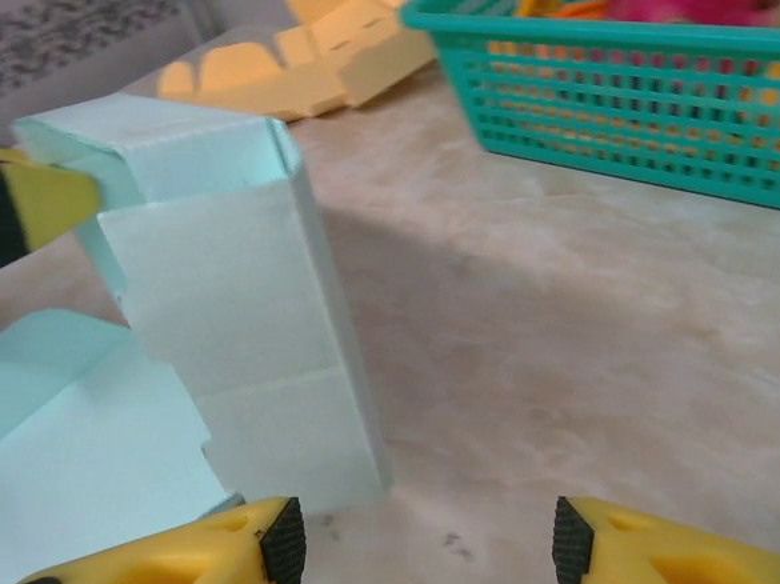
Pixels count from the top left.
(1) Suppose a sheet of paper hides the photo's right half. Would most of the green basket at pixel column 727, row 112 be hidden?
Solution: yes
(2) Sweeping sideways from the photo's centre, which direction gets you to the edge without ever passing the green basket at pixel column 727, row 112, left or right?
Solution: left
